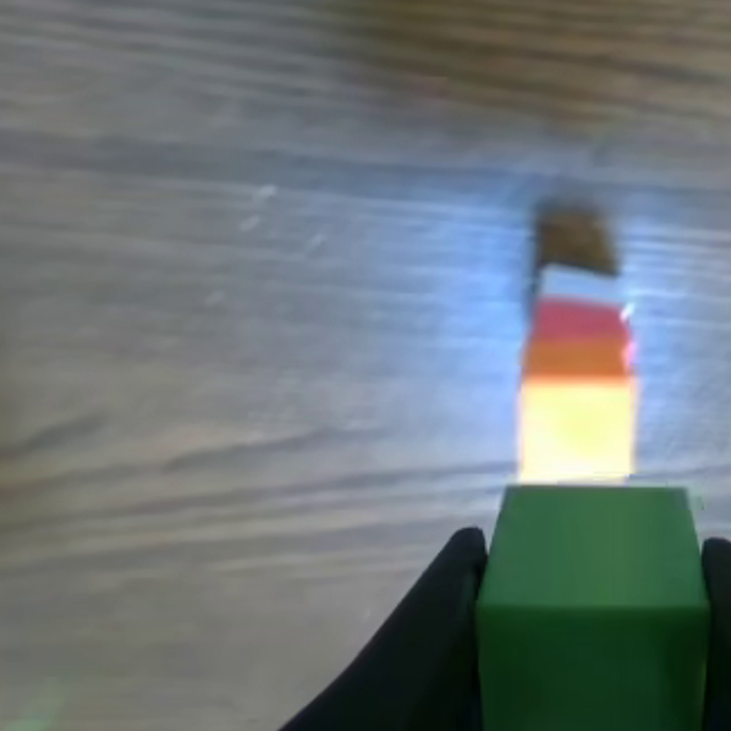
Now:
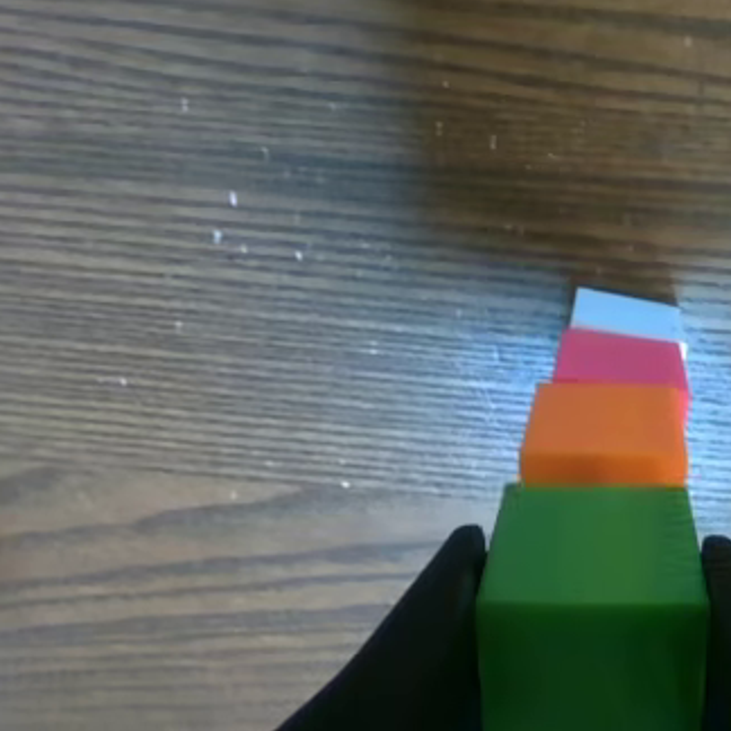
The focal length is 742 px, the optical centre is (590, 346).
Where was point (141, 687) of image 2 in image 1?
[170, 602]
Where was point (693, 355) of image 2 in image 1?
[633, 317]
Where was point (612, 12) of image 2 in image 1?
[571, 54]
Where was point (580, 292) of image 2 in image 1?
[547, 272]
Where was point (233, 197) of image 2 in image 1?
[264, 191]
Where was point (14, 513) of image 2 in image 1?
[62, 456]
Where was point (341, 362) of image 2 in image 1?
[351, 325]
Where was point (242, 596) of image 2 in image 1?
[261, 521]
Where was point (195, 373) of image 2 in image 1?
[226, 335]
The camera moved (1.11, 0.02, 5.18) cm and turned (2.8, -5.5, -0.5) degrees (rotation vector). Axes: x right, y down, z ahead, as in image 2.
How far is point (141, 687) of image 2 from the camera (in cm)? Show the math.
Match in image 1: (170, 602)
Lens distortion: small
Without the rotation = (170, 602) rotated by (-2.8, 5.5, 0.5) degrees = (251, 627)
Parallax in x = 251 - 141 = 110 px
Pixels from centre = 251 - 590 = -339 px
Depth = (focal length · move right - pixels from centre · move ahead) / parallax = (742 · 1.11 - (-339) · 5.18) / 110 = (823.62 - (-1756.02)) / 110 = 2579.64 / 110 = 23.5 cm
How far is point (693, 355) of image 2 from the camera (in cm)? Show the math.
Match in image 1: (633, 317)
Lens distortion: small
Without the rotation = (633, 317) rotated by (-2.8, 5.5, 0.5) degrees = (705, 354)
Parallax in x = 705 - 693 = 12 px
Pixels from centre = 705 - 590 = 115 px
Depth = (focal length · move right - pixels from centre · move ahead) / parallax = (742 · 1.11 - 115 · 5.18) / 12 = (823.62 - 595.7) / 12 = 227.92 / 12 = 19.0 cm
